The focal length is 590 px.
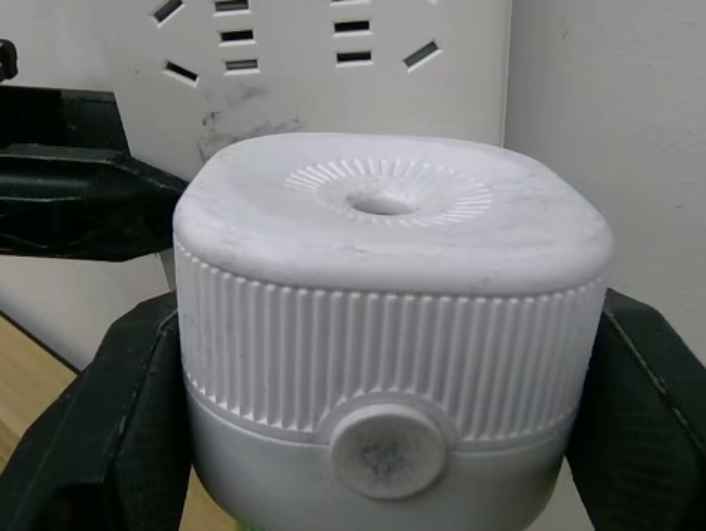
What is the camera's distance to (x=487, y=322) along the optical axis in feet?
0.213

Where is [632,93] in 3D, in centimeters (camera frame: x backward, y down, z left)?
(-14.1, -4.1, -6.7)

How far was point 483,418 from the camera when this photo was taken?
2.74 inches

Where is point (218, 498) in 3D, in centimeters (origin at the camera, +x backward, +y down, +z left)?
(-7.9, 3.2, 1.8)

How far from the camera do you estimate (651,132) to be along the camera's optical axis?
0.143 metres

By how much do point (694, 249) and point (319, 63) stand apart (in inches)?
4.21

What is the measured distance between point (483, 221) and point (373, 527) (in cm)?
4.1

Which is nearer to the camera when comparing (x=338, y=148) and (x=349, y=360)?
(x=349, y=360)

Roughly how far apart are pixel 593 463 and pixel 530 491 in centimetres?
1.1

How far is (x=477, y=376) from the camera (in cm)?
6.7

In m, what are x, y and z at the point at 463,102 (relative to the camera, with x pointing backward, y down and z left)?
(-0.123, -0.034, -0.023)

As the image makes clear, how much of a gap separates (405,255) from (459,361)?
0.53 inches

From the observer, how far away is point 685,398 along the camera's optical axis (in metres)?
0.067

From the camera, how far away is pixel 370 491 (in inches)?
2.80

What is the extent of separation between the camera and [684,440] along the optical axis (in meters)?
0.064

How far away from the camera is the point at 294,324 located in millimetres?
64

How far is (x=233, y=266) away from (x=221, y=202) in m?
0.012

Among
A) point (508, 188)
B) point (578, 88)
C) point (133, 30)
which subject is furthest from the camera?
point (578, 88)

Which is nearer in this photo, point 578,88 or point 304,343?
point 304,343

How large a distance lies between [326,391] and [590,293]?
32mm

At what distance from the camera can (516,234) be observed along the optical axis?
0.070 m

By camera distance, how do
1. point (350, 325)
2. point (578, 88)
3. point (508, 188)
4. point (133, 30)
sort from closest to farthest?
point (350, 325), point (508, 188), point (133, 30), point (578, 88)

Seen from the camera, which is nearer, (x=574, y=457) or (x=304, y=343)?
(x=304, y=343)
